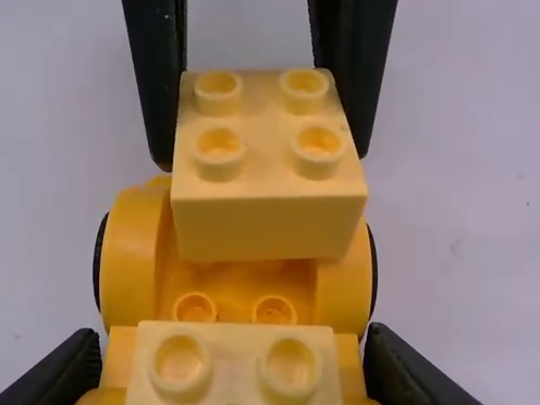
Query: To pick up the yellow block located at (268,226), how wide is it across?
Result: My estimate is 3.1 cm.
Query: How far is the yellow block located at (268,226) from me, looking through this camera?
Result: Close to 7.2 cm.
